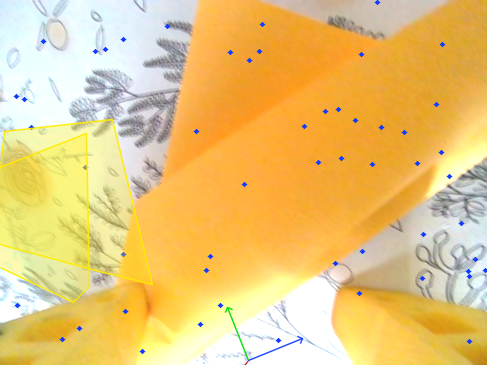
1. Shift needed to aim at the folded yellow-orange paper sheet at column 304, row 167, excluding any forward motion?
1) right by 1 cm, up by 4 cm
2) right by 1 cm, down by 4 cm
1)
